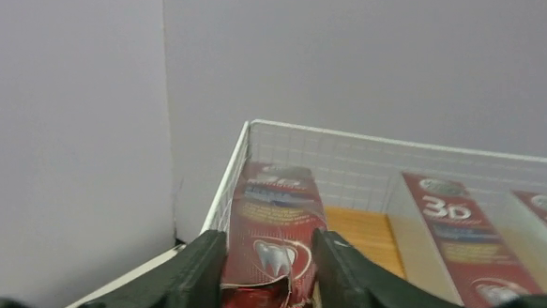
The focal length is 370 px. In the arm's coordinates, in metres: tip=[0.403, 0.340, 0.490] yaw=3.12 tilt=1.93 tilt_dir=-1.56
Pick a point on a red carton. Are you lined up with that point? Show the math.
Red carton: pixel (456, 256)
Spot straight below the gripper: (263, 244)
Offset right in the picture: about 0.119 m
Offset up in the picture: about 0.051 m, after correcting for the viewing angle (in raw pixels, the point is below the landing spot)
Picture right, in the arm's axes = (cos(yaw), sin(yaw)) = (cos(3.12), sin(3.12)) = (-1.000, 0.022)
Picture up, in the arm's axes = (-sin(yaw), cos(yaw)) = (-0.022, -1.000)
Move = offset right * picture right + offset up * picture up = 0.119 * (-1.000, 0.022) + 0.051 * (-0.022, -1.000) = (-0.120, -0.048) m
Goal = tip + move = (0.403, 0.340) + (-0.120, -0.048) = (0.283, 0.292) m
Distance to move = sqrt((-0.120)^2 + (-0.048)^2) = 0.129 m
Lined up (within 0.02 m)? 0.129 >= 0.02, so no
